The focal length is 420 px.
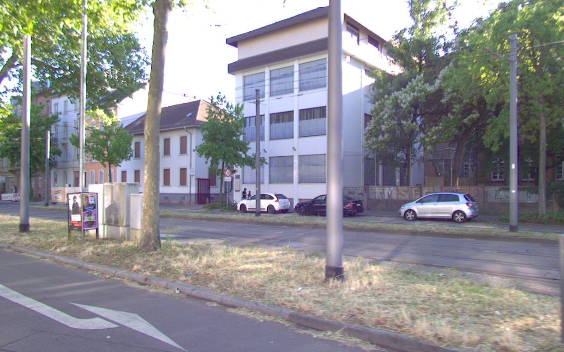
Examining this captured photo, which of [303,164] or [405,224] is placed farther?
[303,164]

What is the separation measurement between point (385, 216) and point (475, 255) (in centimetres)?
1754

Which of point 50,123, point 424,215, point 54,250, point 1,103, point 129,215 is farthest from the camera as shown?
point 50,123

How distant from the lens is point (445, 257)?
10.0 m

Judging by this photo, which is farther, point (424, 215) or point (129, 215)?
point (424, 215)

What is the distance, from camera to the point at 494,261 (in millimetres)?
9419

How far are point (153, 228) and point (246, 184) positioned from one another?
29911 mm

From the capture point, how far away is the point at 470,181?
41844mm

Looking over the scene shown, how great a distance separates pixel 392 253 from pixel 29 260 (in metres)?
8.40

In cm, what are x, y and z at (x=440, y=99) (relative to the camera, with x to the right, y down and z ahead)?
(1119, -525, 2994)

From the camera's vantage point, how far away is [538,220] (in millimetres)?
20116

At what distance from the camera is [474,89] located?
19818 millimetres

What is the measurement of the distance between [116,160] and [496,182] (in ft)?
128

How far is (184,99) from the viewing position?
60.6m

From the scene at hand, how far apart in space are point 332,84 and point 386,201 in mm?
25593

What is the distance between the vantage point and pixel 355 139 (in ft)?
115

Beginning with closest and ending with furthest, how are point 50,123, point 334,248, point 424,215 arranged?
point 334,248 < point 424,215 < point 50,123

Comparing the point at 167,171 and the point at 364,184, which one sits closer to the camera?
the point at 364,184

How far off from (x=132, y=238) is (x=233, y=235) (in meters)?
5.48

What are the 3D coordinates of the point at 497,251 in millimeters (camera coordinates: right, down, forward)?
(5771, 1952, 11285)

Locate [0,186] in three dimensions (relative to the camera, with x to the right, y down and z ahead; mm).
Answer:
(-49388, 1742, 73434)

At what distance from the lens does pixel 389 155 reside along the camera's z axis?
30444mm

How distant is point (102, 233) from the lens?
11.4 m
